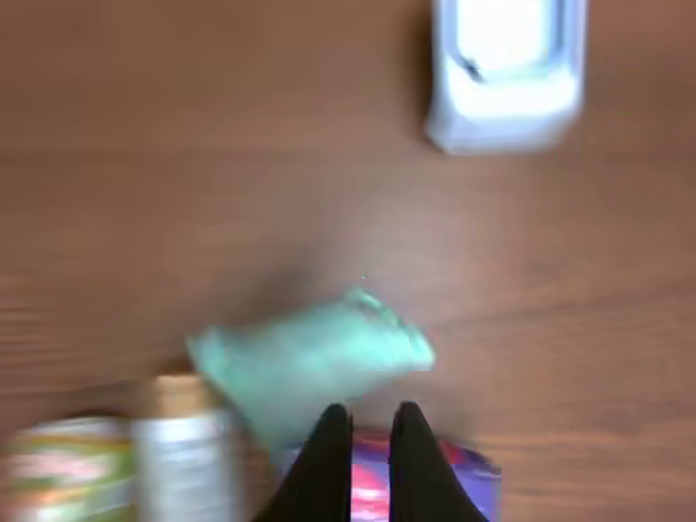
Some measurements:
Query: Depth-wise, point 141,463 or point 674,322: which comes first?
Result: point 141,463
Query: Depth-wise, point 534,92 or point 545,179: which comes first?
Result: point 534,92
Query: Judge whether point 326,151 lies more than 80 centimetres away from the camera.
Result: no
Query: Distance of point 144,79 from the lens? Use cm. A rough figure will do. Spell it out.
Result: thirty-six centimetres
